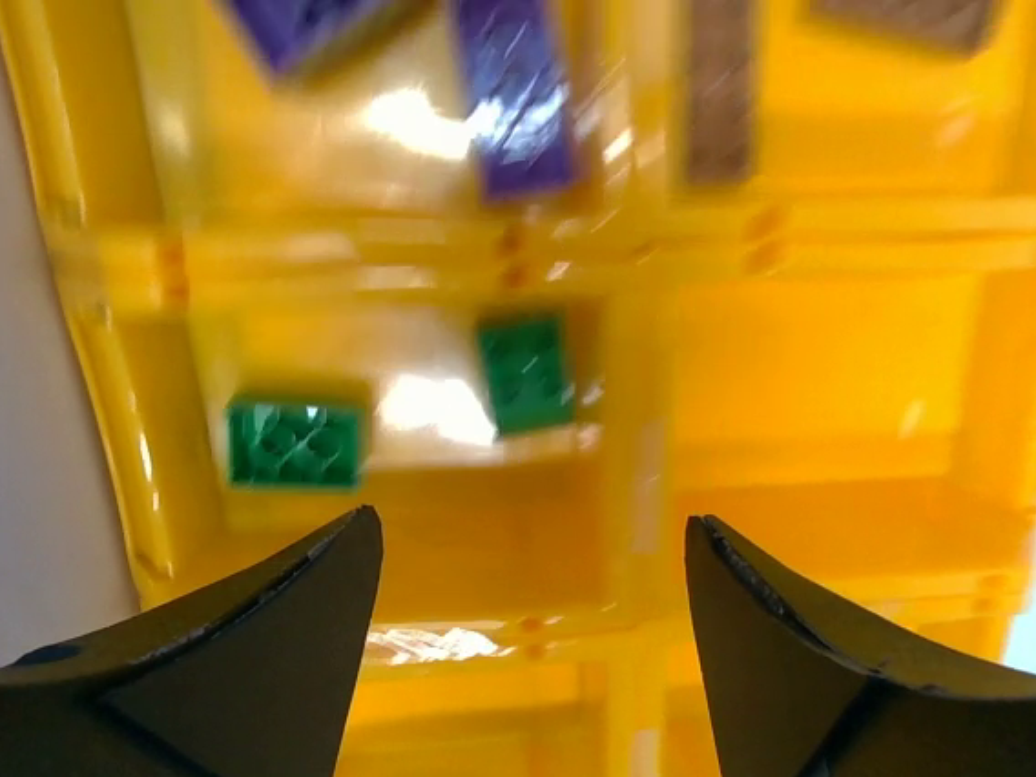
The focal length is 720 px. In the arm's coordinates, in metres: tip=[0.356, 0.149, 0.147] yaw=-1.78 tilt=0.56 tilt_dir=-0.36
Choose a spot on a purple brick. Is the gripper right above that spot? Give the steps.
Purple brick: pixel (518, 86)
Going straight down, the gripper lands at: (515, 387)
Error right in the picture ≈ 0.002 m
Error up in the picture ≈ 0.100 m
Picture right, in the arm's axes = (cos(yaw), sin(yaw)) = (cos(-1.78), sin(-1.78)) = (-0.208, -0.978)
Picture up, in the arm's axes = (-sin(yaw), cos(yaw)) = (0.978, -0.208)
Move = error right * picture right + error up * picture up = 0.002 * (-0.208, -0.978) + 0.100 * (0.978, -0.208) = (0.097, -0.023) m
Target = tip + move = (0.356, 0.149) + (0.097, -0.023) = (0.453, 0.126) m
Length of the move = sqrt(0.097^2 + (-0.023)^2) = 0.100 m
Lined up (within 0.02 m)? 0.100 >= 0.02, so no
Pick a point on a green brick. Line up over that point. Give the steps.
Green brick: pixel (522, 351)
Going straight down, the gripper lands at: (515, 387)
Error right in the picture ≈ 0.003 m
Error up in the picture ≈ 0.013 m
Picture right, in the arm's axes = (cos(yaw), sin(yaw)) = (cos(-1.78), sin(-1.78)) = (-0.208, -0.978)
Picture up, in the arm's axes = (-sin(yaw), cos(yaw)) = (0.978, -0.208)
Move = error right * picture right + error up * picture up = 0.003 * (-0.208, -0.978) + 0.013 * (0.978, -0.208) = (0.012, -0.006) m
Target = tip + move = (0.356, 0.149) + (0.012, -0.006) = (0.368, 0.143) m
Length of the move = sqrt(0.012^2 + (-0.006)^2) = 0.013 m
Lined up to begin with (within 0.02 m)? 0.013 < 0.02, so yes
